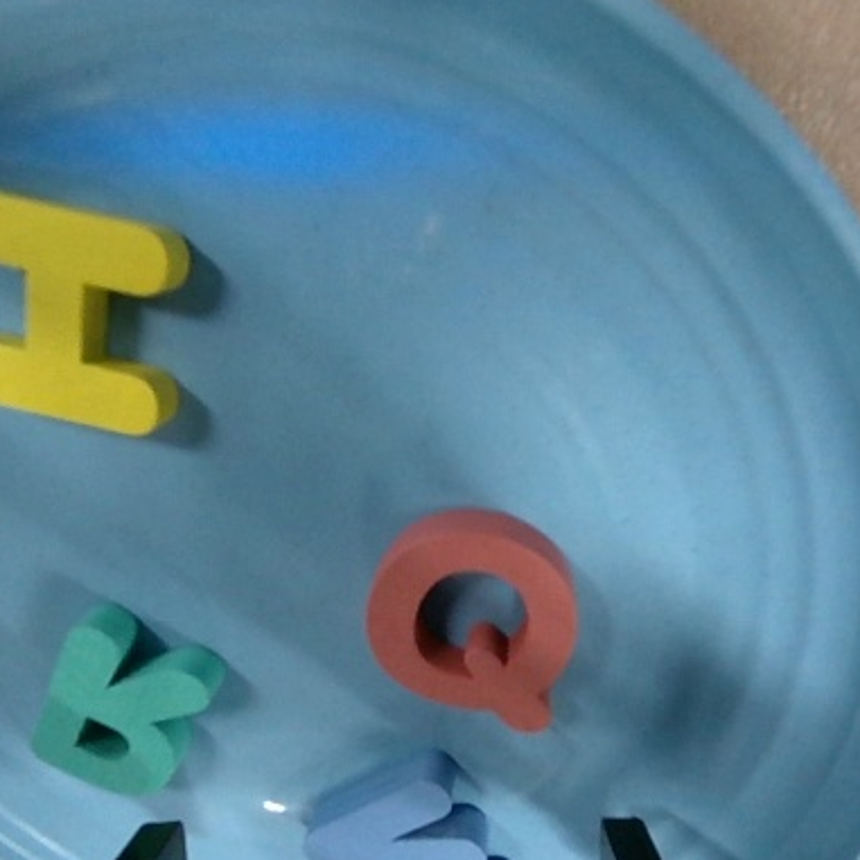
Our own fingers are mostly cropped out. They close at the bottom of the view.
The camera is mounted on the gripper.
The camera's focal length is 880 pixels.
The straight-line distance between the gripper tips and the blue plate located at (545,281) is 10.6 cm.
